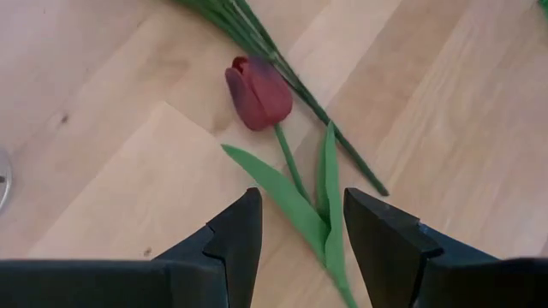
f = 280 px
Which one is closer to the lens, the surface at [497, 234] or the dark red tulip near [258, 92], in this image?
The dark red tulip near [258, 92].

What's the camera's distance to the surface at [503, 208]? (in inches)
8.0in.

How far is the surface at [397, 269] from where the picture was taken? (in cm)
6.7cm.

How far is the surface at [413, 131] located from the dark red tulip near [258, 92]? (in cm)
12.3cm.

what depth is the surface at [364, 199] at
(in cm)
9.2cm.

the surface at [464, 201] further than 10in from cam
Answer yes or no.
No.

